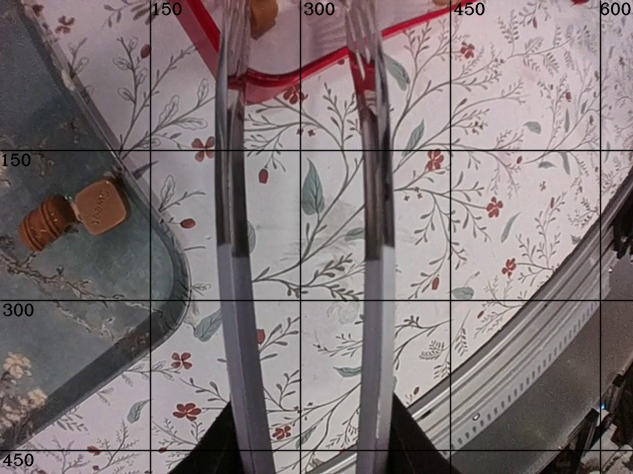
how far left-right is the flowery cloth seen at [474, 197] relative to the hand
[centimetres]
12.0cm to the right
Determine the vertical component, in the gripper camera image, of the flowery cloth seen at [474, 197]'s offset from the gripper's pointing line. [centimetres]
1.1cm up
